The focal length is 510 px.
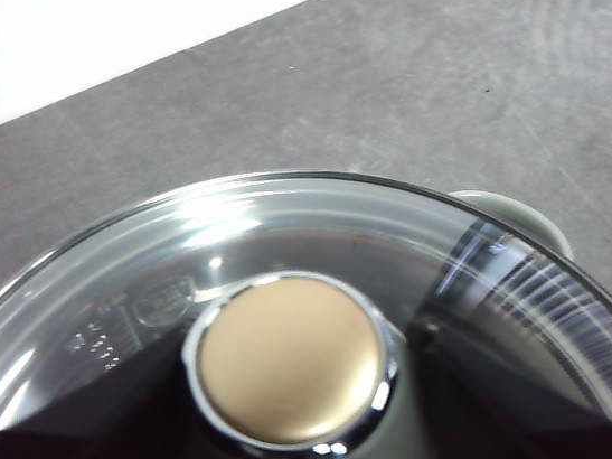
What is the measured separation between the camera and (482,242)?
0.168 metres

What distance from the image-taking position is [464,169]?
43.8cm

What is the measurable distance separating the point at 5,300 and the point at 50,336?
18mm

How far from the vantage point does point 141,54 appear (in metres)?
0.552

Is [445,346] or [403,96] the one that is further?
[403,96]

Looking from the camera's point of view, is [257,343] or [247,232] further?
[247,232]

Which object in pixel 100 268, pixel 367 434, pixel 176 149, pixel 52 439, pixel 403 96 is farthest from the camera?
pixel 403 96

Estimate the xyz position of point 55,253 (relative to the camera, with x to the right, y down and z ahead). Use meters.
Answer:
(-0.082, 0.008, 0.168)

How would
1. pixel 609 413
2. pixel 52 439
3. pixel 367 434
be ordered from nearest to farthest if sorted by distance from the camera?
pixel 52 439
pixel 367 434
pixel 609 413

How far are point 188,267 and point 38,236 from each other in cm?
27.0

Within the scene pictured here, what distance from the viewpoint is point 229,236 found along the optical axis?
0.597 ft

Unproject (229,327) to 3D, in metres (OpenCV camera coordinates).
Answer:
(-0.015, 0.019, 0.100)

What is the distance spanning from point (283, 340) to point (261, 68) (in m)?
0.498

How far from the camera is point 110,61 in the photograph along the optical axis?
0.532 meters

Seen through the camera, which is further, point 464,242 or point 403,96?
point 403,96

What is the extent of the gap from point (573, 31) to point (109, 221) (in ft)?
2.001

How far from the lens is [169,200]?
0.183 meters

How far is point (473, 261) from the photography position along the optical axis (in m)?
0.167

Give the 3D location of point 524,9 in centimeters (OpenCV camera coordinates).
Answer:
(27.3, -27.5, 63.6)

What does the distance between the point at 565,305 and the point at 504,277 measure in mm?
19

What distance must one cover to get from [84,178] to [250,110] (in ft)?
0.546

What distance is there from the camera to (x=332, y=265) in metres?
0.179

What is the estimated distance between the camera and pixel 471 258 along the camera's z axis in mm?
168
